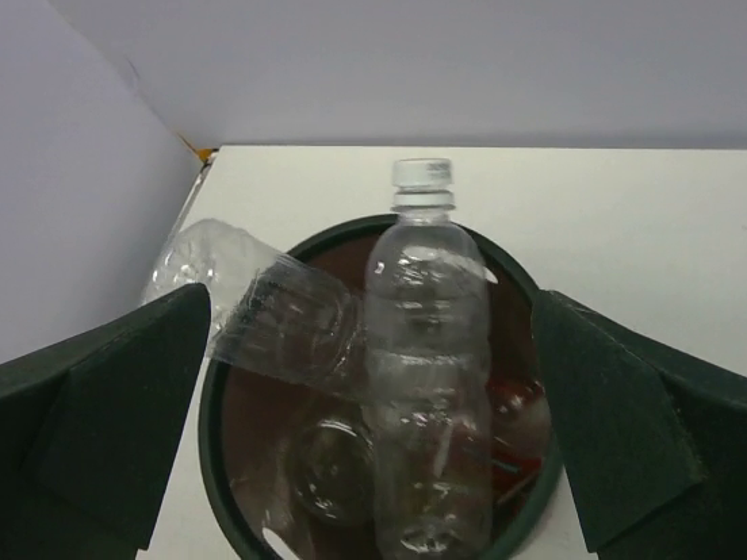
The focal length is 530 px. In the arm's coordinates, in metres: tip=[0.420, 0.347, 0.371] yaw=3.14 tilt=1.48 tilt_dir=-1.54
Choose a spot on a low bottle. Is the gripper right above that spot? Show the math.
Low bottle: pixel (325, 459)
Spot straight below the gripper: (493, 450)
Gap right in the picture ≈ -0.094 m
Gap up in the picture ≈ -0.002 m
Picture right, in the arm's axes = (cos(yaw), sin(yaw)) = (cos(3.14), sin(3.14)) = (-1.000, 0.002)
Picture up, in the arm's axes = (-sin(yaw), cos(yaw)) = (-0.002, -1.000)
Move = gap right × picture right + gap up × picture up = -0.094 × (-1.000, 0.002) + (-0.002) × (-0.002, -1.000) = (0.094, 0.002) m
Goal = tip + move = (0.420, 0.347) + (0.094, 0.002) = (0.514, 0.349) m
Distance to move = √(0.094² + 0.002²) = 0.094 m
Lined up (within 0.02 m)? 0.094 ≥ 0.02, so no
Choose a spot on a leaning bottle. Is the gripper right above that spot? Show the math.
Leaning bottle: pixel (255, 303)
Spot straight below the gripper: (493, 450)
Gap right in the picture ≈ -0.086 m
Gap up in the picture ≈ 0.047 m
Picture right, in the arm's axes = (cos(yaw), sin(yaw)) = (cos(3.14), sin(3.14)) = (-1.000, 0.002)
Picture up, in the arm's axes = (-sin(yaw), cos(yaw)) = (-0.002, -1.000)
Move = gap right × picture right + gap up × picture up = -0.086 × (-1.000, 0.002) + 0.047 × (-0.002, -1.000) = (0.086, -0.047) m
Goal = tip + move = (0.420, 0.347) + (0.086, -0.047) = (0.506, 0.300) m
Distance to move = √(0.086² + (-0.047)²) = 0.098 m
Lined up (within 0.02 m)? 0.098 ≥ 0.02, so no
